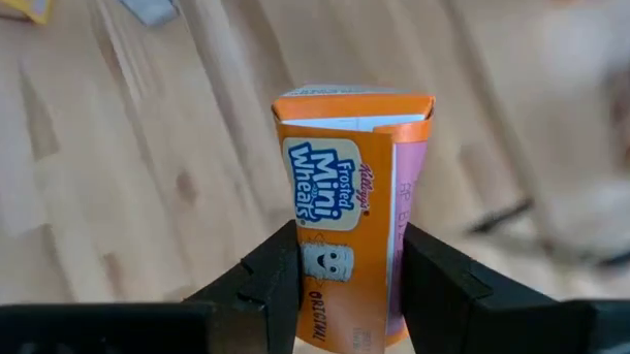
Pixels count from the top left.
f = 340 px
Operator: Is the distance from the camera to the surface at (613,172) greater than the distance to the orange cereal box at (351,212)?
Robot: Yes.
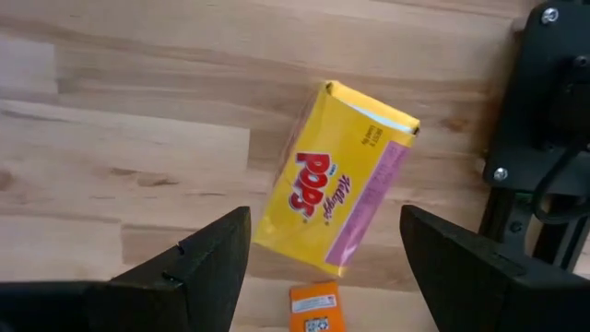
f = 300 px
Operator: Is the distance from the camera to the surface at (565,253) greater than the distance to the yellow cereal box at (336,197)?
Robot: Yes.
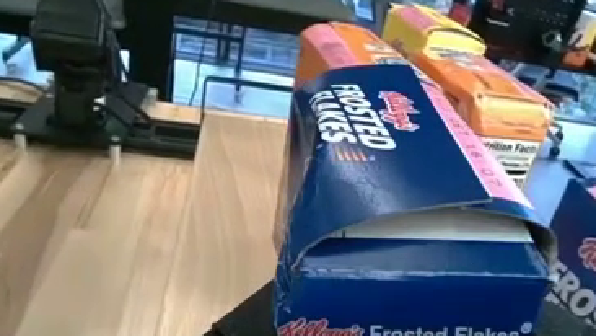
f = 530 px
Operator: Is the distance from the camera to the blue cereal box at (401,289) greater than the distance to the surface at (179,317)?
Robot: No.
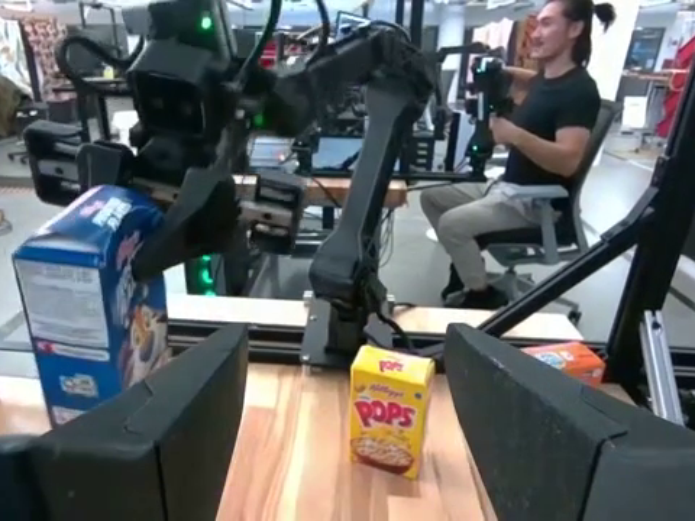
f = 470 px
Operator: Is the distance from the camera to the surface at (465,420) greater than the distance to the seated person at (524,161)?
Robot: No.
